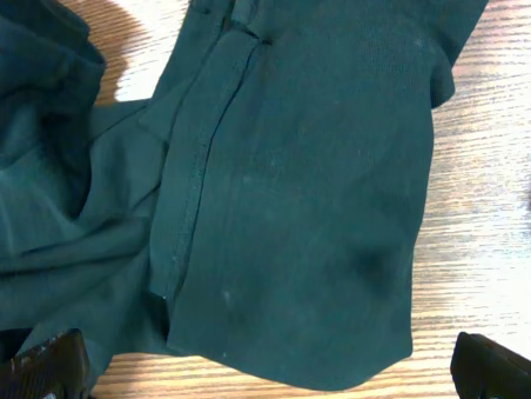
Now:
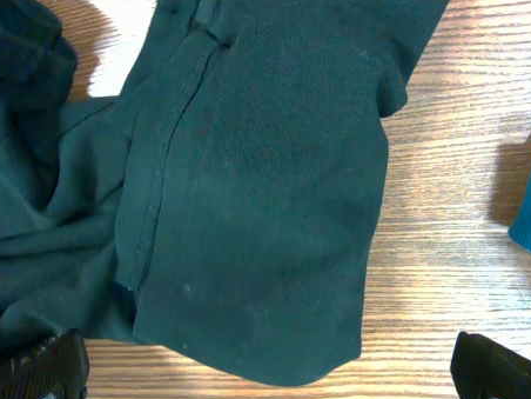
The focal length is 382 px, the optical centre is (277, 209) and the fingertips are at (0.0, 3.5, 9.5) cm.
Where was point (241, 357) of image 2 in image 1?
[284, 362]
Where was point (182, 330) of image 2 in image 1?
[221, 338]
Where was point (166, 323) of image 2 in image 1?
[203, 331]
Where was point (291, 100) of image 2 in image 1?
[342, 93]
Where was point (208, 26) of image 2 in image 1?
[246, 24]
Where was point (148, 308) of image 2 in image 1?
[184, 317]
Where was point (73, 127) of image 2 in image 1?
[105, 132]
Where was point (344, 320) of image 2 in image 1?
[393, 319]
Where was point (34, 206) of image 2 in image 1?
[66, 214]
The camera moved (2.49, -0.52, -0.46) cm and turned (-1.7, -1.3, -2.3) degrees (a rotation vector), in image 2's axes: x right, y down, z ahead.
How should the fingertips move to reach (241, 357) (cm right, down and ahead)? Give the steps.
In image 1: (284, 362)
Lens distortion: small
Corrected for the turn = (284, 362) rotated by (1.7, 1.3, 2.3) degrees = (287, 349)
Shift in x = 287 - 241 = 46 px
Pixels from centre = 287 - 277 = 10 px
Depth = (focal length × move right - pixels from centre × move ahead) / shift = (382 × 2.49 - 10 × (-0.46)) / 46 = (951.18 - (-4.6)) / 46 = 955.78 / 46 = 20.8 cm
Right of the camera = (x - centre x) × depth / focal length = (241 - 277) × 20.8 / 382 = -2.0 cm
Down from the camera = (y - centre y) × depth / focal length = (357 - 209) × 20.8 / 382 = 8.1 cm
From the fingertips = (right, down, depth) - fingertips = (-2.0, 8.1, 20.8) - (0.0, 3.5, 9.5) = (-2.0, 4.6, 11.3) cm
Would the fingertips close on that exact spot? no
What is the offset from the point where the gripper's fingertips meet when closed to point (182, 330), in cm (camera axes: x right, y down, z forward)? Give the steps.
In image 1: (221, 338)
Lens distortion: small
Corrected for the turn = (221, 338) rotated by (1.7, 1.3, 2.3) degrees = (225, 323)
Shift in x = 225 - 182 = 43 px
Pixels from centre = 225 - 277 = -52 px
Depth = (focal length × move right - pixels from centre × move ahead) / shift = (382 × 2.49 - (-52) × (-0.46)) / 43 = (951.18 - 23.92) / 43 = 927.26 / 43 = 21.6 cm
Right of the camera = (x - centre x) × depth / focal length = (182 - 277) × 21.6 / 382 = -5.4 cm
Down from the camera = (y - centre y) × depth / focal length = (330 - 209) × 21.6 / 382 = 6.8 cm
From the fingertips = (right, down, depth) - fingertips = (-5.4, 6.8, 21.6) - (0.0, 3.5, 9.5) = (-5.4, 3.3, 12.1) cm
Would the fingertips close on that exact spot? no
